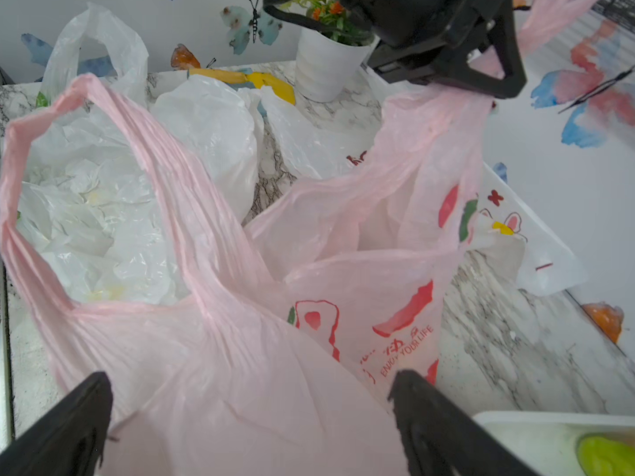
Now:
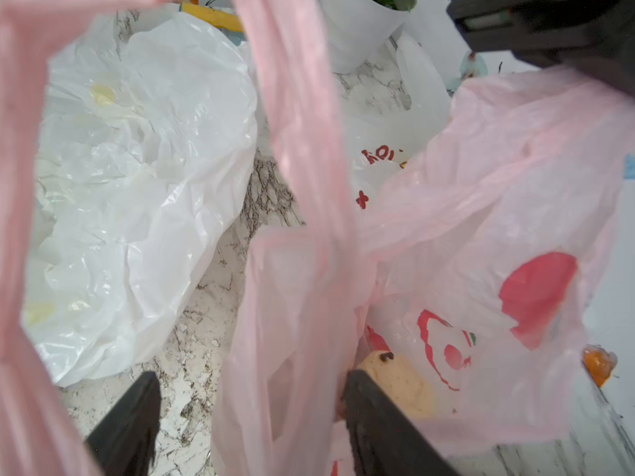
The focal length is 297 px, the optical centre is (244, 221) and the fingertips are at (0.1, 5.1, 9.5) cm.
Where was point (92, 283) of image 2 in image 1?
[148, 270]
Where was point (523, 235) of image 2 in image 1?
[439, 176]
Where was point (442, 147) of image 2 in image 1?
[383, 137]
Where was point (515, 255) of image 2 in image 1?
[438, 190]
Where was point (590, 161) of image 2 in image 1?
[463, 129]
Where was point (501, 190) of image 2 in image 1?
[422, 154]
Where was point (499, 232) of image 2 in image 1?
[427, 179]
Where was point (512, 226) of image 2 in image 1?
[433, 172]
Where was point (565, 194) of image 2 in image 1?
[454, 149]
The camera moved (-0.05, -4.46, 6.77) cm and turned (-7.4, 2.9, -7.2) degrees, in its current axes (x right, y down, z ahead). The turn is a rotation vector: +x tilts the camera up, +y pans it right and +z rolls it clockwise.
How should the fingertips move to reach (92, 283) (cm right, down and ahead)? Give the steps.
Match in image 1: (148, 270)
Lens distortion: small
Without the rotation = (148, 270) rotated by (7.4, -2.9, 7.2) degrees = (129, 218)
Parallax in y = 218 − 283 = -65 px
Pixels from centre = 218 − 221 = -3 px
Depth = (focal length × move down − pixels from centre × move ahead) ÷ parallax = (297 × (-4.46) − (-3) × 6.77) ÷ (-65) = (-1324.62 − (-20.31)) ÷ (-65) = -1304.31 ÷ (-65) = 20.1 cm
Right of the camera ≈ -10.4 cm
Down from the camera ≈ 3.9 cm
Offset = (right, down, depth) − fingertips = (-10.4, 3.9, 20.1) − (0.1, 5.1, 9.5) = (-10.5, -1.2, 10.6) cm
Between the fingers? no
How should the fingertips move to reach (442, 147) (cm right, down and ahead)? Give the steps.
Match in image 1: (383, 137)
Lens distortion: small
Without the rotation = (383, 137) rotated by (7.4, -2.9, 7.2) degrees = (382, 114)
Parallax in x = 382 − 442 = -60 px
Pixels from centre = 382 − 244 = 138 px
Depth = (focal length × move right − pixels from centre × move ahead) ÷ parallax = (297 × (-0.05) − 138 × 6.77) ÷ (-60) = (-14.85 − 934.26) ÷ (-60) = -949.11 ÷ (-60) = 15.8 cm
Right of the camera ≈ 10.5 cm
Down from the camera ≈ -3.7 cm
Offset = (right, down, depth) − fingertips = (10.5, -3.7, 15.8) − (0.1, 5.1, 9.5) = (10.4, -8.8, 6.3) cm
Between the fingers? no
